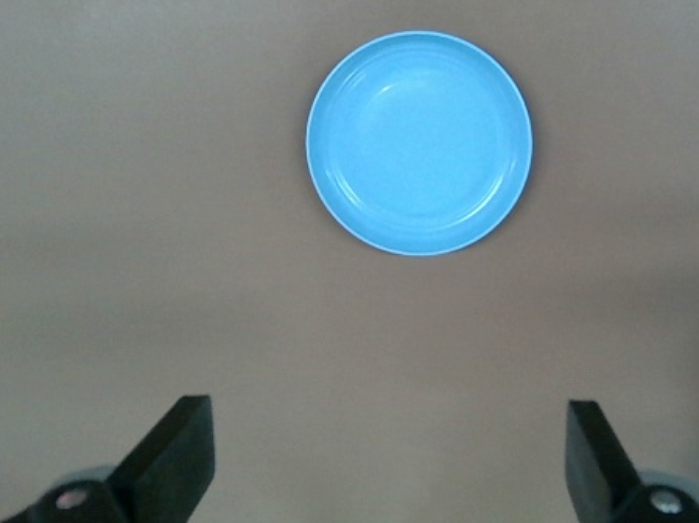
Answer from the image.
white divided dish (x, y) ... White divided dish not found.
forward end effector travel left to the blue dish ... 39 cm.
